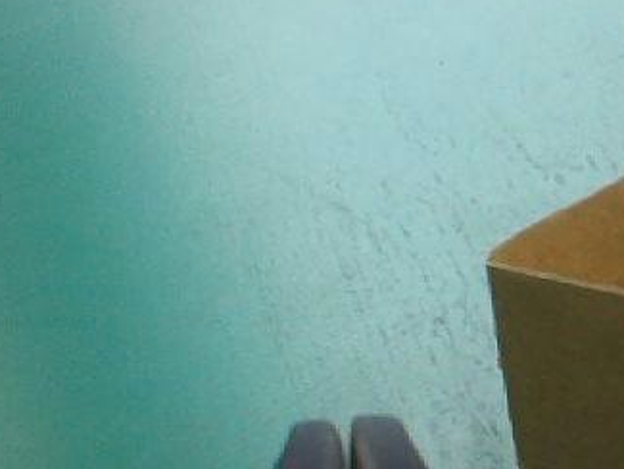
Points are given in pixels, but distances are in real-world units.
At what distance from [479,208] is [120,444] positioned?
20.6 centimetres

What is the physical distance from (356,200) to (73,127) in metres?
0.169

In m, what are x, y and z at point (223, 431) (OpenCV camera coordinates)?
(-0.040, 0.089, 0.428)

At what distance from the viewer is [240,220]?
1.604 feet

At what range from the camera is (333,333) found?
1.467 ft

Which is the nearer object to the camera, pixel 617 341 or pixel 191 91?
pixel 617 341

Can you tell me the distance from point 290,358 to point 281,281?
0.138ft

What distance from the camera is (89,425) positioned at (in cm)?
43.9

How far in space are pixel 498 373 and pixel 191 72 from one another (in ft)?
0.824

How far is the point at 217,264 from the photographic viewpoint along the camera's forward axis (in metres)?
0.476

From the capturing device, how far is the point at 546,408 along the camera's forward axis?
285 millimetres

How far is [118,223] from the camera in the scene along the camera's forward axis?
1.631 ft

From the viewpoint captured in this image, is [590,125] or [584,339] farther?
[590,125]

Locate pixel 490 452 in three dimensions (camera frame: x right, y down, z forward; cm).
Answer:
(7.7, 9.4, 40.7)

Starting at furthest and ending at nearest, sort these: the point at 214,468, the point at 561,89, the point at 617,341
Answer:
the point at 561,89 > the point at 214,468 > the point at 617,341

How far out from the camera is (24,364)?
0.460m

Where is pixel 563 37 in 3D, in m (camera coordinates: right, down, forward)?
(0.140, -0.110, 0.527)

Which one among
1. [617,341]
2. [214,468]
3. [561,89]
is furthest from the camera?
[561,89]

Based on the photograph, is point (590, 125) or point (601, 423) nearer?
point (601, 423)

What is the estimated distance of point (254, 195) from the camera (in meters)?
0.497

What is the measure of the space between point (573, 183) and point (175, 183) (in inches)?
8.12

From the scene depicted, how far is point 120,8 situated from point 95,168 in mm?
120

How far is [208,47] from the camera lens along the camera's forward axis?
1.828 ft
